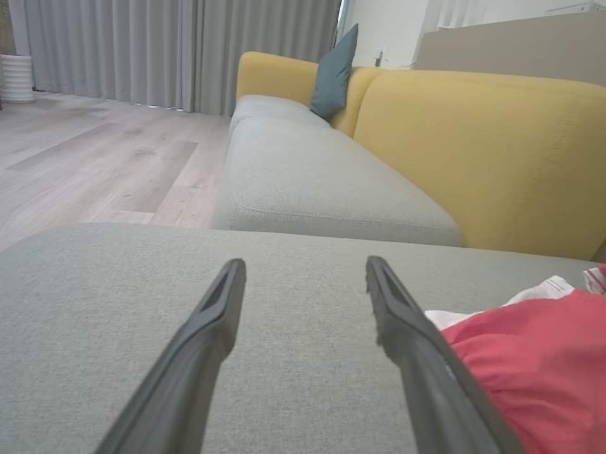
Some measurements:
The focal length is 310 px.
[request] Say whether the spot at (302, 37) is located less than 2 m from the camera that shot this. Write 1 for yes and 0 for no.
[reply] 0
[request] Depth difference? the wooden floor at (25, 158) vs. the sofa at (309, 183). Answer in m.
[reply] 0.77
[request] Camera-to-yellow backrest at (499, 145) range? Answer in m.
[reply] 0.69
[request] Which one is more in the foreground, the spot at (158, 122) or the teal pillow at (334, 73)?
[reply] teal pillow at (334, 73)
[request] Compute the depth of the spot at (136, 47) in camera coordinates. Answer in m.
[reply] 3.08
